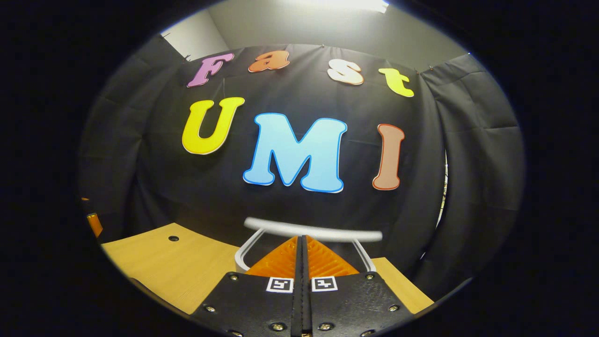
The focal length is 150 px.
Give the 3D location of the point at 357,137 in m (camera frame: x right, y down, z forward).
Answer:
(0.216, -0.156, 0.529)

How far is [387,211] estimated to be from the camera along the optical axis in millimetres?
564

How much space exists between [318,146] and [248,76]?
1.771 feet

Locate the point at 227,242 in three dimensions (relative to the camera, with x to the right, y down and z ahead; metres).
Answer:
(-0.346, 0.372, 0.566)

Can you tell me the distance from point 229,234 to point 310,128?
0.61m

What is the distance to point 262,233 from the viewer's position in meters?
0.28

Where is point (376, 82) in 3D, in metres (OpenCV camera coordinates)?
(0.379, -0.523, 0.548)

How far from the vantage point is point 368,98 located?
0.54 metres

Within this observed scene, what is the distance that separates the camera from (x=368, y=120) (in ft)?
1.75

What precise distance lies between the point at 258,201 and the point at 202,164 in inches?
12.03

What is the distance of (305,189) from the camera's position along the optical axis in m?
0.52

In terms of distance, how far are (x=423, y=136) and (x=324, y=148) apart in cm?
53.8

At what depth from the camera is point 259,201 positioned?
52.9 centimetres

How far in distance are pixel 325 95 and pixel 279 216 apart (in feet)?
1.91

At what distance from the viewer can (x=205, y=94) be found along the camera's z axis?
21.28 inches

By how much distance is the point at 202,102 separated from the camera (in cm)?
53.2

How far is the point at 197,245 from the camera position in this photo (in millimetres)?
469

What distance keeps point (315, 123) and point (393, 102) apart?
17.01 inches
